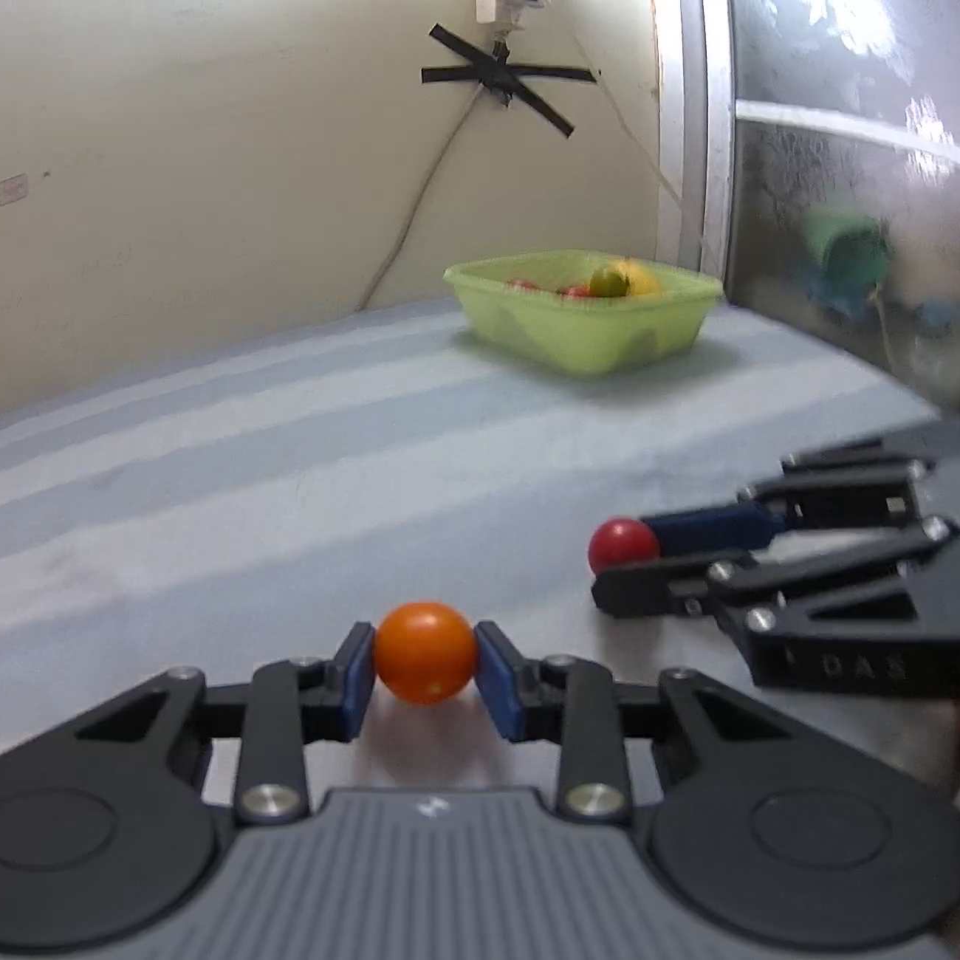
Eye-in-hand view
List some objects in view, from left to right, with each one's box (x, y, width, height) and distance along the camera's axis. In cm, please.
- green plastic basket: [445, 250, 278, 126], 34.2 cm
- green fruit: [589, 267, 40, 31], 33.4 cm
- yellow fruit: [606, 258, 57, 38], 34.9 cm

